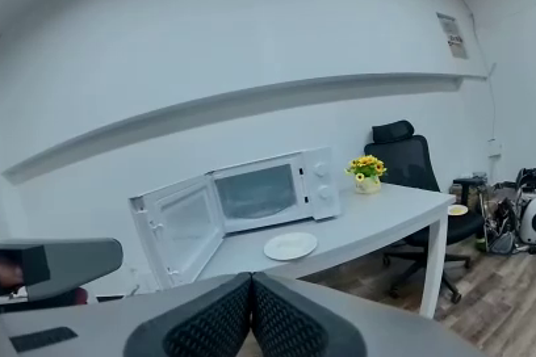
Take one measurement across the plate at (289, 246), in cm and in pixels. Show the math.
Real size ≈ 14.5 cm
Edge pixels: (266, 253), (315, 239)
Apparent size = √((315 - 266)² + (253 - 239)²) = 51 px
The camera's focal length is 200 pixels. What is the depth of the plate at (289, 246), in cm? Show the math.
Depth = focal length · real size / apparent size = 200 · 14.5 / 51 = 56.9 cm
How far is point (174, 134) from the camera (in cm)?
137.6
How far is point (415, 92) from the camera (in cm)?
152.0
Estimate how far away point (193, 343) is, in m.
0.063
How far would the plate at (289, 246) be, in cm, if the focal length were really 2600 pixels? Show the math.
Depth = focal length · real size / apparent size = 2600 · 14.5 / 51 = 739.2 cm
